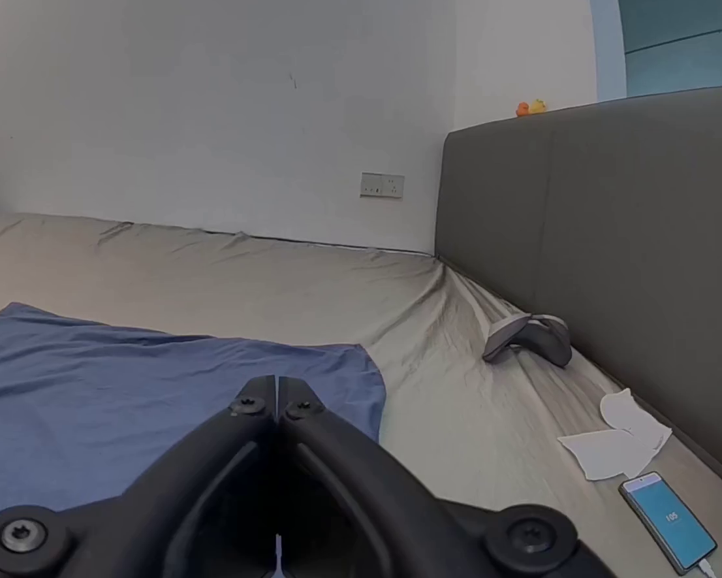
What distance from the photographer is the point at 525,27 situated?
85.5 cm

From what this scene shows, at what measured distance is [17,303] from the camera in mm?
514

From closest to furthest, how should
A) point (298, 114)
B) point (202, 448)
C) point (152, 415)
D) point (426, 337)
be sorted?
1. point (202, 448)
2. point (152, 415)
3. point (426, 337)
4. point (298, 114)

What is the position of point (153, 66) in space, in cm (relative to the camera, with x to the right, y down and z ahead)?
(-80.5, -88.3, 112.5)

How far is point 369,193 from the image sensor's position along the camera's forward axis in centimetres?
145.6

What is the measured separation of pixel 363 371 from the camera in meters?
0.57

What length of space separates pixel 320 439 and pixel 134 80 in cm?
162.2

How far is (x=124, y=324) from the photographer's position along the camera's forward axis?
572mm

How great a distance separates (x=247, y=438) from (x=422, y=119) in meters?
1.52

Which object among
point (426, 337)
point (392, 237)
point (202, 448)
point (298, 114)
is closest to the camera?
point (202, 448)

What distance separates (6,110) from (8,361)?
159.0cm

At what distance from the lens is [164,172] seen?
128.2 cm

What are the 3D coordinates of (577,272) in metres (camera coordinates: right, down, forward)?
(0.446, -0.016, 0.693)

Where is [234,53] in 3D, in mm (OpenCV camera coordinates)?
(-463, -912, 1179)

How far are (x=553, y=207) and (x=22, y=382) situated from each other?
3.335 feet

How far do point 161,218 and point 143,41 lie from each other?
2.517 feet

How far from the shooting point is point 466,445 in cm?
43.8

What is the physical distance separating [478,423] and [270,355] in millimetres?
326

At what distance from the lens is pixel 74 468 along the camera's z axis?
26.5 cm

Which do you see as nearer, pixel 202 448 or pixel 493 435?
pixel 202 448

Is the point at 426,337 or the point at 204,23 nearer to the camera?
the point at 426,337

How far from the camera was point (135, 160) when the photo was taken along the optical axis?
1240mm

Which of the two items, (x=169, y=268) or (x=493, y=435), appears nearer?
(x=493, y=435)
